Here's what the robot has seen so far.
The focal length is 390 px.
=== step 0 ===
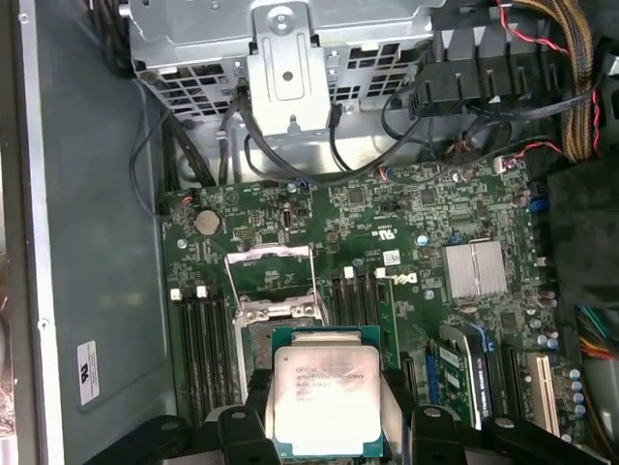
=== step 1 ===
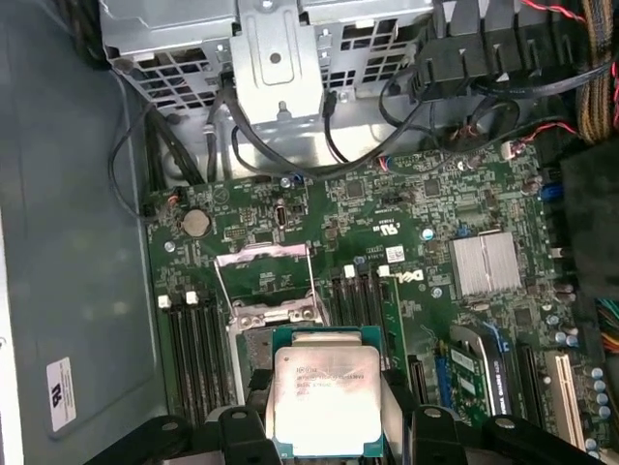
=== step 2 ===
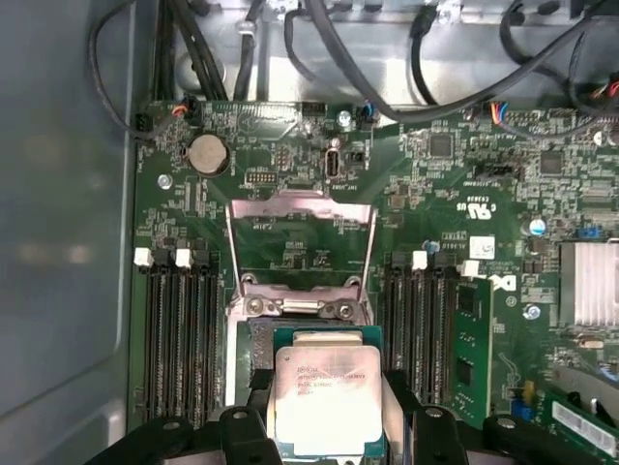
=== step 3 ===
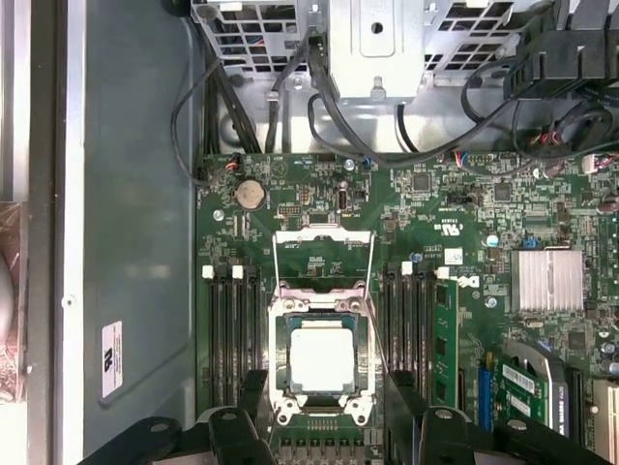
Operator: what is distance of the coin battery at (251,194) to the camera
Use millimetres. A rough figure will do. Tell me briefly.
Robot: Its depth is about 272 mm.
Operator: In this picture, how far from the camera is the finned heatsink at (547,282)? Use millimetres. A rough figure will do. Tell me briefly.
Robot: 260 mm or so.
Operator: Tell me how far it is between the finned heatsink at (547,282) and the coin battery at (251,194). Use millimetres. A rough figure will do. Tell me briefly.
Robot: Estimated: 213 mm.
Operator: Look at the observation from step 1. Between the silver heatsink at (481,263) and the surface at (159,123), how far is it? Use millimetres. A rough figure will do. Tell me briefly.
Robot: It's about 267 mm.
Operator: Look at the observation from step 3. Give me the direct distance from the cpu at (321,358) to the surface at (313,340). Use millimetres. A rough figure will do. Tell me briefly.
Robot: Best guess: 13 mm.
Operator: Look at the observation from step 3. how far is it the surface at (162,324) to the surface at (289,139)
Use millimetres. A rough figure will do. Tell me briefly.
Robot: About 159 mm, straight-line.
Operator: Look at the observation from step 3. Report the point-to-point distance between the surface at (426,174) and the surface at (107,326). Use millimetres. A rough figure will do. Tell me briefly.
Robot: Estimated: 221 mm.
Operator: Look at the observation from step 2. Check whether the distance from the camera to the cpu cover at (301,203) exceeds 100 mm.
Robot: yes
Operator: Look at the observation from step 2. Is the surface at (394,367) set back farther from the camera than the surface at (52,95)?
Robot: yes
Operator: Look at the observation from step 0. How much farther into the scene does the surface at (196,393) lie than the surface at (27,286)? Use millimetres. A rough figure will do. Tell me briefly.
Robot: Just about 140 mm.
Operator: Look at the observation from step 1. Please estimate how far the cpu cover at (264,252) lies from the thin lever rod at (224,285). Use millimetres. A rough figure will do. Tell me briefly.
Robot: ~39 mm
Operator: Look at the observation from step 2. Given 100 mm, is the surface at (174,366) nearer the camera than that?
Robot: no
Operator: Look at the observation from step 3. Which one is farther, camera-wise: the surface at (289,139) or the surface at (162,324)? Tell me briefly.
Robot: That's the surface at (289,139).
